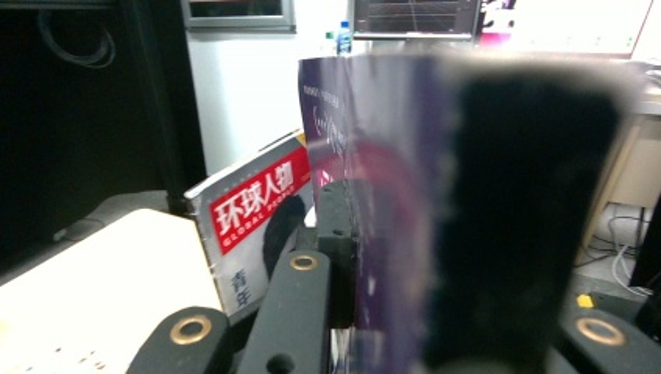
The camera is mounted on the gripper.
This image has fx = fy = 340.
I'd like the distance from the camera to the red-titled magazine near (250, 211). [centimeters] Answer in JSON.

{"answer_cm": 31.3}

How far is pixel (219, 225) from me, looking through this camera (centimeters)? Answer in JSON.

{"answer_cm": 27.7}

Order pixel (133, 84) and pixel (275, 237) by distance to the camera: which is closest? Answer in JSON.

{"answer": "pixel (275, 237)"}

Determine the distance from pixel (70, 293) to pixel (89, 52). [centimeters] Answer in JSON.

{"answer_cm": 130.7}

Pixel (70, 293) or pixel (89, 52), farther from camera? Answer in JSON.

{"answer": "pixel (89, 52)"}

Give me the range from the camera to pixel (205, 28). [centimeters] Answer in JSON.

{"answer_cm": 164.8}

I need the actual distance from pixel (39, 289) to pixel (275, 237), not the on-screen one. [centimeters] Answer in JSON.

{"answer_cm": 47.4}

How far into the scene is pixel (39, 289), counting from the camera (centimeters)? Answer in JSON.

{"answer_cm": 54.9}

